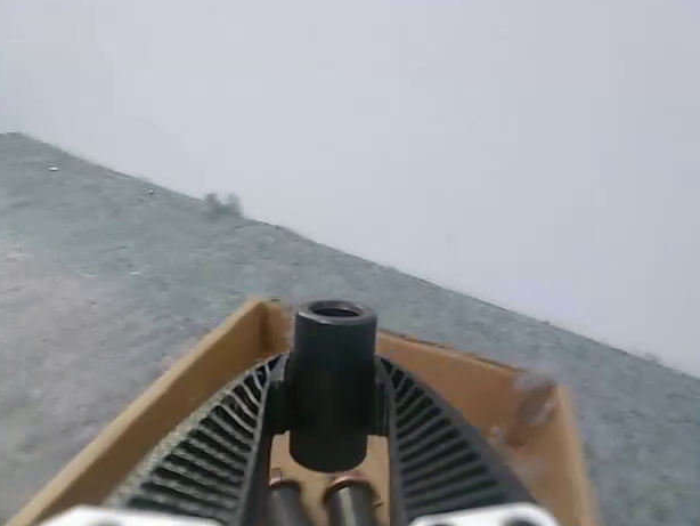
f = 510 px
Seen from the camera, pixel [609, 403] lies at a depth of 33 cm.
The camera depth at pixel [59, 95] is 56 cm.
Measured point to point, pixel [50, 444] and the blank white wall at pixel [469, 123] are 33 cm apart.
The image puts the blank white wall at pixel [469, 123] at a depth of 39 cm.
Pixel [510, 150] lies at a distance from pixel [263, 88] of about 22 cm.
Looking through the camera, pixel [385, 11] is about 38 cm away.
